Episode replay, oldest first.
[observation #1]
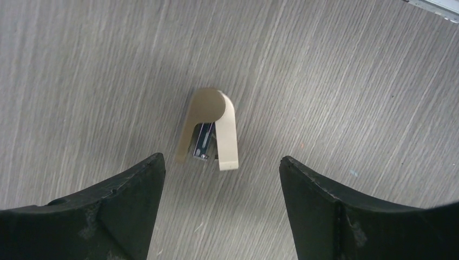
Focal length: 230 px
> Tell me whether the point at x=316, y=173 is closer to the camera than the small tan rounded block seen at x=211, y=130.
yes
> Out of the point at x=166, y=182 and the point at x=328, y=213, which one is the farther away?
the point at x=166, y=182
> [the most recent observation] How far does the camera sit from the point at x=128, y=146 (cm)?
approximately 20.6 cm
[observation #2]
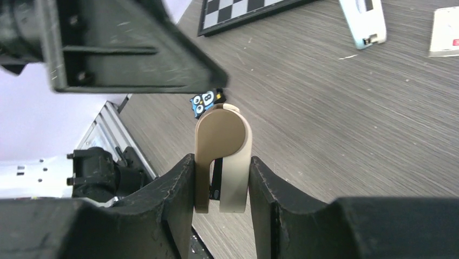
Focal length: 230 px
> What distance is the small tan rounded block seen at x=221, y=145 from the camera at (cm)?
approximately 12.3 cm
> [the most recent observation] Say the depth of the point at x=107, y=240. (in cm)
approximately 4.3 cm
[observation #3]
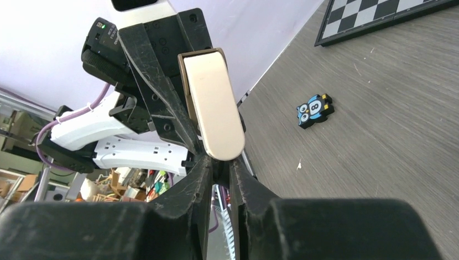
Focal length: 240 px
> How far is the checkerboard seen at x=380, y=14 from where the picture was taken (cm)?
approximately 42.1 cm
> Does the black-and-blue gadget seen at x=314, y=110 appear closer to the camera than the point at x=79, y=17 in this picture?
yes
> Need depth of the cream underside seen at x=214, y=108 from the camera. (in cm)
approximately 12.6 cm
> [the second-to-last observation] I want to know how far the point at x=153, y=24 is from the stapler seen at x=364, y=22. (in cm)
approximately 30.8 cm
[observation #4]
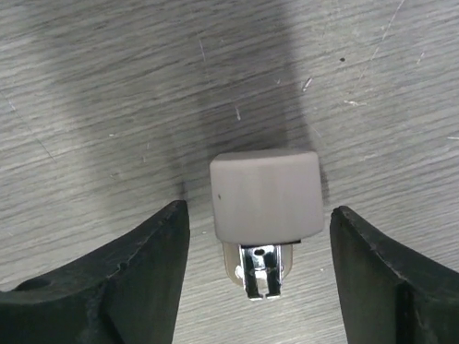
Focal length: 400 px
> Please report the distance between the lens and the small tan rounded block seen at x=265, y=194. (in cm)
approximately 12.1 cm
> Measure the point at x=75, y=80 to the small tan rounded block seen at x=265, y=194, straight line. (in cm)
approximately 6.9 cm
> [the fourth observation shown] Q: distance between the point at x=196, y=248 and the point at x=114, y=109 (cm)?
approximately 6.5 cm
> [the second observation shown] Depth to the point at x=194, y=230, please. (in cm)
approximately 41.0 cm
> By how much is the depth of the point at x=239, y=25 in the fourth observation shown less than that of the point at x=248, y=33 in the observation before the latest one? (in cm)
56.2 cm
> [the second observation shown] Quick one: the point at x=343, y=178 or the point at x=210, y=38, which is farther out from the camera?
the point at x=210, y=38
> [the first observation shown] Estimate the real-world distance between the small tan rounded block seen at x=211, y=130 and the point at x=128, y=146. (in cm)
approximately 8.0 cm
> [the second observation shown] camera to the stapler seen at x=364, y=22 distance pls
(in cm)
approximately 31.4 cm
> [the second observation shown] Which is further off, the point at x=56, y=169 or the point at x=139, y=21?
the point at x=56, y=169
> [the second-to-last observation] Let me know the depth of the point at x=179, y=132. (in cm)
approximately 19.9 cm
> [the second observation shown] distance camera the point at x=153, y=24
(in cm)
approximately 12.7 cm
